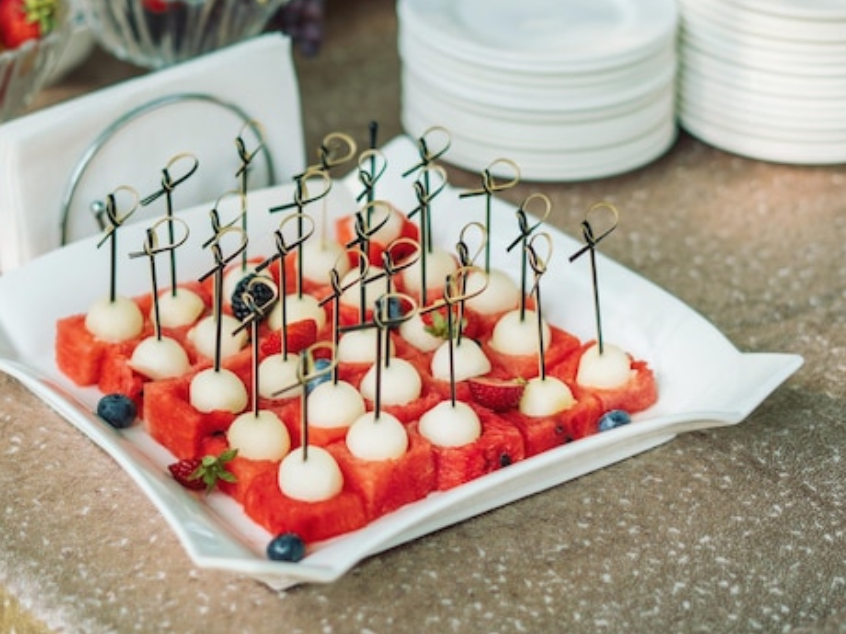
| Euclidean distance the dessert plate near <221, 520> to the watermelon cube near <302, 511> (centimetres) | 4.1 |
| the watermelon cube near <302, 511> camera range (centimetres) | 96.9 |
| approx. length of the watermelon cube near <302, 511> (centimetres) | 5.2 |
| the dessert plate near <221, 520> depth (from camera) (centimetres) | 99.1 |
